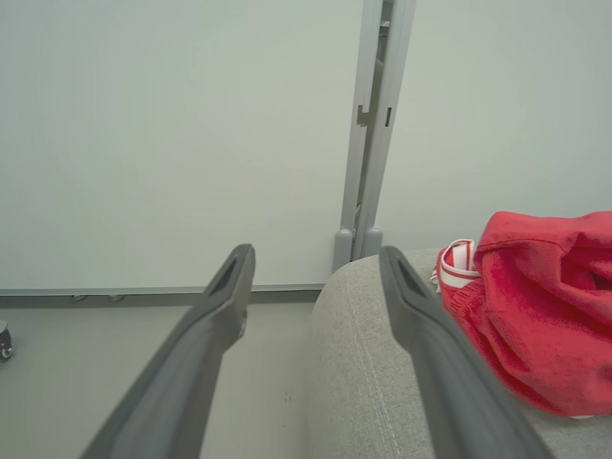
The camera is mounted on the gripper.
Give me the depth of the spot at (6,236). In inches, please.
25.4 inches
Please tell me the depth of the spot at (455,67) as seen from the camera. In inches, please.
22.4 inches
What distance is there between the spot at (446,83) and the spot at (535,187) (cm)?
33.9 centimetres
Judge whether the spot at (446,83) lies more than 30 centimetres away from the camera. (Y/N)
Y
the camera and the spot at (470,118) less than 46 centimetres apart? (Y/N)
N
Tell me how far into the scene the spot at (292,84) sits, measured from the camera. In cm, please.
55.8 centimetres
